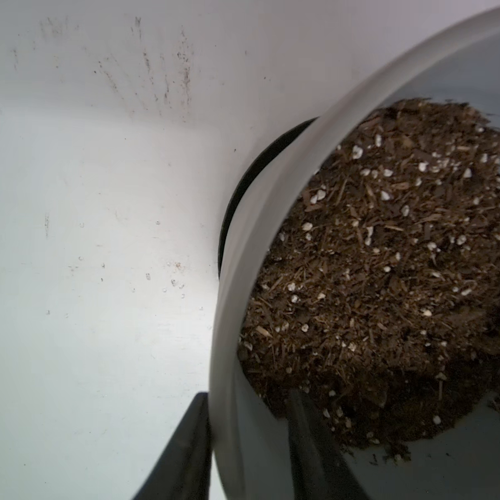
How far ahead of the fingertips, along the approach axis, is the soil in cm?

about 6.9 cm

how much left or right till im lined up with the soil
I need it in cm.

right by 8.2 cm

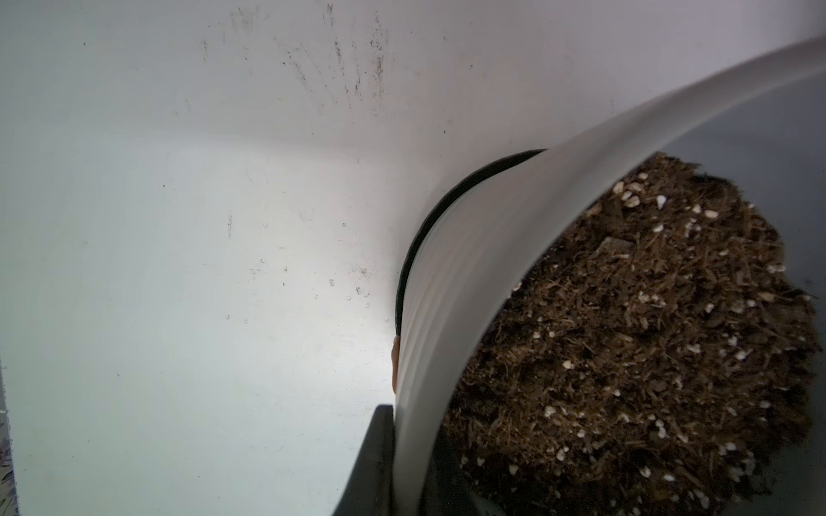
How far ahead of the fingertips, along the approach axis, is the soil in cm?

about 2.3 cm

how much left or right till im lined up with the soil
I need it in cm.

right by 9.7 cm

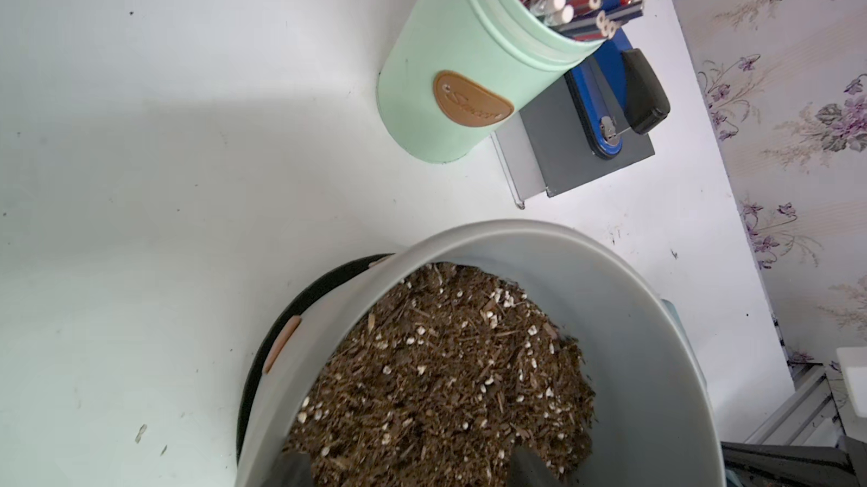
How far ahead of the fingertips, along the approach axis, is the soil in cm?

about 8.3 cm

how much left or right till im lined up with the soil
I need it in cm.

right by 1.9 cm

